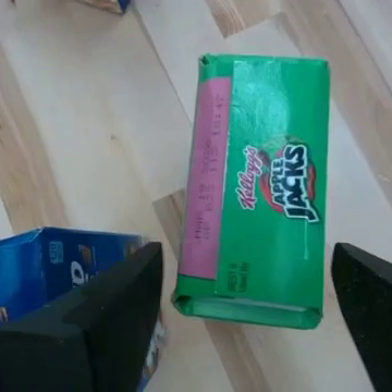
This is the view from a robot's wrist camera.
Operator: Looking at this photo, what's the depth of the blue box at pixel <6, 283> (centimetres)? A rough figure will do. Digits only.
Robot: 10
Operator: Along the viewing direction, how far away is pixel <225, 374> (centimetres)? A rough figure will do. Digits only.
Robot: 20
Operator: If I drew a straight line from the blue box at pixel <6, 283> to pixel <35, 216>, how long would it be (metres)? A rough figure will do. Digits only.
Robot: 0.14
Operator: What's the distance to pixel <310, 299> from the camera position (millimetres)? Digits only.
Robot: 82
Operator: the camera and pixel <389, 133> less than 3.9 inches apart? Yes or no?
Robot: No
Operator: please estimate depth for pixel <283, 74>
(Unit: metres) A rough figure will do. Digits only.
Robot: 0.09
